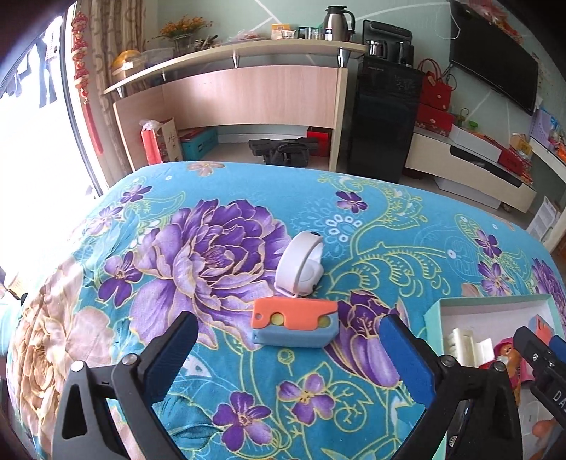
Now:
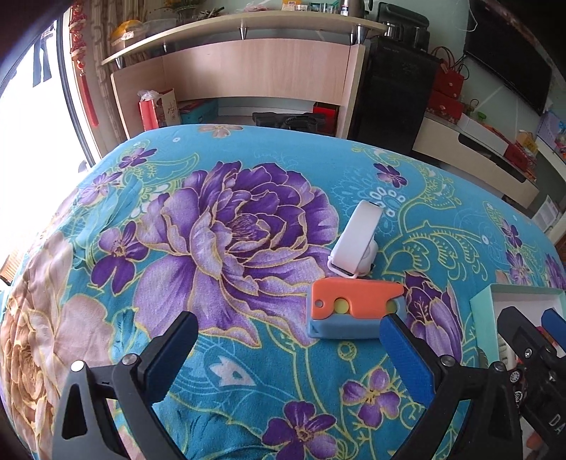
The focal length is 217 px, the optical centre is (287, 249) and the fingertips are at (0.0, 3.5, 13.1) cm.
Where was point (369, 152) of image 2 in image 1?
[334, 181]
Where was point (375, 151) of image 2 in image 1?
[341, 179]
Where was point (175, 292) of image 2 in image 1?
[160, 306]
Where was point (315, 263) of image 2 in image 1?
[266, 285]
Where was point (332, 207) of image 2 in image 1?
[289, 237]
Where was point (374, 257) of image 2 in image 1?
[318, 279]
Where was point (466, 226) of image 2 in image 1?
[429, 243]
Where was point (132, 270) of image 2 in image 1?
[129, 289]
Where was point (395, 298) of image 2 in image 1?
[328, 314]
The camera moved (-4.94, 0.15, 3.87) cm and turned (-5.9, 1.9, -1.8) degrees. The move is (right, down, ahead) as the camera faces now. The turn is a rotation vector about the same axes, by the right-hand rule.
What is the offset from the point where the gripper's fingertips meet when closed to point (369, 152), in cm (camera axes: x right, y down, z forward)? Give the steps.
Same point in image 1: (334, 181)
Lens distortion: too large to triangulate
Estimated depth: about 26.9 cm
Right of the camera: about 11.5 cm
Down from the camera: about -13.7 cm
Offset = (right, down, depth) - fingertips = (11.5, -13.7, 26.9) - (0.0, 3.5, 13.1) = (11.5, -17.2, 13.8) cm
Between the fingers? no
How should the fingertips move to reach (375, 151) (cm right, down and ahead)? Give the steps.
Same point in image 1: (341, 179)
Lens distortion: too large to triangulate
Estimated depth: about 27.2 cm
Right of the camera: about 12.7 cm
Down from the camera: about -14.1 cm
Offset = (right, down, depth) - fingertips = (12.7, -14.1, 27.2) - (0.0, 3.5, 13.1) = (12.7, -17.6, 14.1) cm
Between the fingers? no
